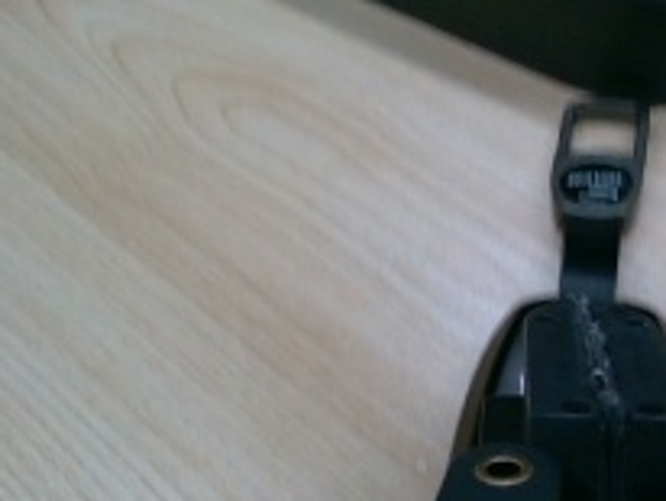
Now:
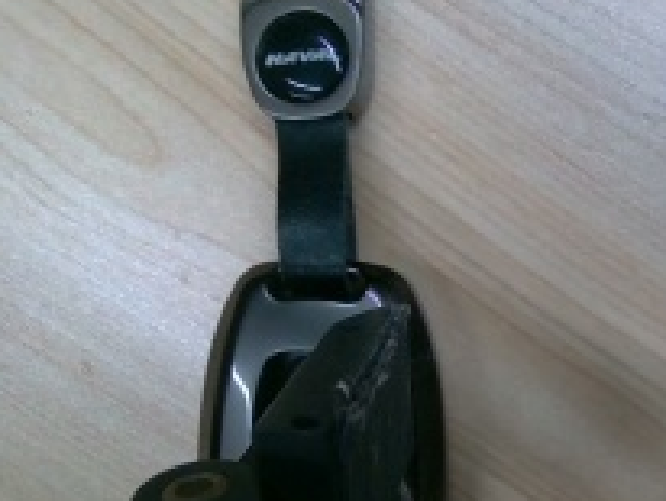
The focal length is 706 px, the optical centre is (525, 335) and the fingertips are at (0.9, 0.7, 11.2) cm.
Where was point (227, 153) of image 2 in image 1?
[516, 254]
